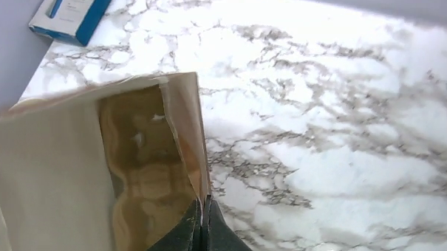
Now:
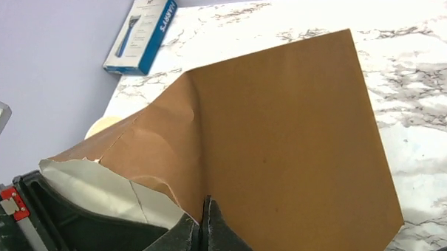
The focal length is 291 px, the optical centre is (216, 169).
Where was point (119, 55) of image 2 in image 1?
[51, 16]
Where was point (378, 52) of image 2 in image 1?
[336, 69]
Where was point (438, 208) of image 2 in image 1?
[371, 233]
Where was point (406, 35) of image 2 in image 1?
[362, 58]
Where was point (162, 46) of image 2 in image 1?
[107, 14]
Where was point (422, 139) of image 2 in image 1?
[365, 164]
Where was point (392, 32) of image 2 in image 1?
[351, 51]
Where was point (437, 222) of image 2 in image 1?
[369, 246]
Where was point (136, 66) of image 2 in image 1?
[73, 35]
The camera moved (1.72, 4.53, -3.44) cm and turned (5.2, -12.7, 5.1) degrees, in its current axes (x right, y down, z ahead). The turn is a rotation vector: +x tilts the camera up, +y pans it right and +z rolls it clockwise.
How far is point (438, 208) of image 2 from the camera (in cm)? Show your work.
Match in image 1: (371, 233)
Lens distortion: small
Without the rotation = (371, 233) rotated by (-5.2, 12.7, -5.1) degrees = (480, 255)
Disparity in y = 255 - 208 = 47 px
Pixels from centre = 255 - 169 = 86 px
Depth = (focal length * move down - pixels from centre * move ahead) / disparity = (291 * 4.53 - 86 * (-3.44)) / 47 = (1318.23 - (-295.84)) / 47 = 1614.07 / 47 = 34.3 cm
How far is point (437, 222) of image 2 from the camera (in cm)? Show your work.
Match in image 1: (369, 246)
Lens distortion: small
Without the rotation = (369, 246) rotated by (-5.2, 12.7, -5.1) degrees = (480, 271)
Disparity in y = 271 - 222 = 49 px
Pixels from centre = 271 - 169 = 102 px
Depth = (focal length * move down - pixels from centre * move ahead) / disparity = (291 * 4.53 - 102 * (-3.44)) / 49 = (1318.23 - (-350.88)) / 49 = 1669.11 / 49 = 34.1 cm
